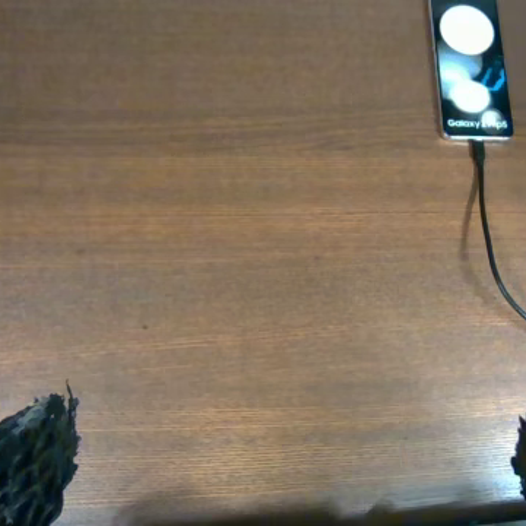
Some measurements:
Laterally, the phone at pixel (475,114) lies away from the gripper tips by 16 centimeters to the right.
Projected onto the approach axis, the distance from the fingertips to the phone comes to 40 centimeters.
